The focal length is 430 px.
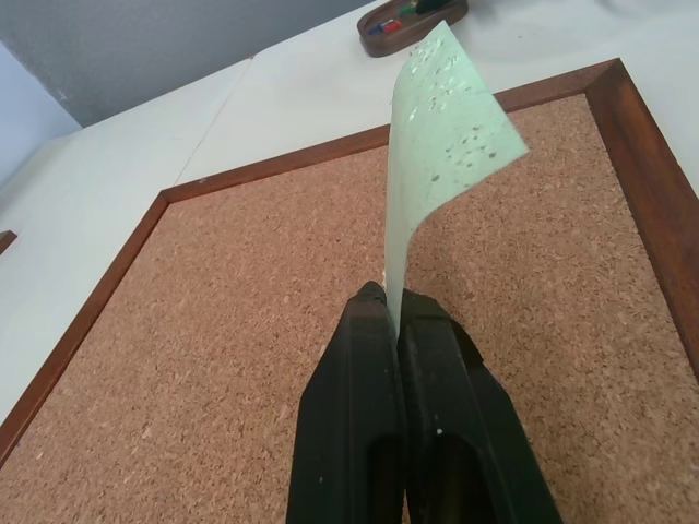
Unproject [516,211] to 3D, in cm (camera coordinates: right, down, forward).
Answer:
(6.5, -2.1, 16.7)

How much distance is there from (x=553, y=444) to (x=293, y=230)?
0.494 ft

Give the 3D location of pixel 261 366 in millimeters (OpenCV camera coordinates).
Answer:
(-35, 40, 166)

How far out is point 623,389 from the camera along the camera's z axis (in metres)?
0.11

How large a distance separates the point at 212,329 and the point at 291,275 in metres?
0.04

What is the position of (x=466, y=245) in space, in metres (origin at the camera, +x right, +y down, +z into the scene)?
(0.045, -0.007, 0.165)

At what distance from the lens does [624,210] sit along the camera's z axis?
0.484 ft

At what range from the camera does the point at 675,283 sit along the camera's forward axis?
0.399 feet

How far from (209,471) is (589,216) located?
0.523 feet

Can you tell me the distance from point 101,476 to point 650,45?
32.4cm

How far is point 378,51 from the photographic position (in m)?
0.35

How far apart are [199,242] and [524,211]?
0.18m

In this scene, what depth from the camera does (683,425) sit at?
10.1cm

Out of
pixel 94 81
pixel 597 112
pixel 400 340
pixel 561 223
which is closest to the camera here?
pixel 400 340

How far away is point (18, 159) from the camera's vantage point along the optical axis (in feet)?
2.17

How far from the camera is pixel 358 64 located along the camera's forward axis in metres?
0.36

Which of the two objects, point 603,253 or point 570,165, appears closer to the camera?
point 603,253

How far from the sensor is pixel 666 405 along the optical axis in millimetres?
105

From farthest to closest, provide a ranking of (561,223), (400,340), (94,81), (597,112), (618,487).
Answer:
(94,81) > (597,112) > (561,223) > (618,487) > (400,340)

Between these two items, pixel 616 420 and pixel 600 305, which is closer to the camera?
pixel 616 420

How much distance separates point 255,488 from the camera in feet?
0.44

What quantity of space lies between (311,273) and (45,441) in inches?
5.53

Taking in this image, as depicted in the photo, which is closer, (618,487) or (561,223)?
(618,487)
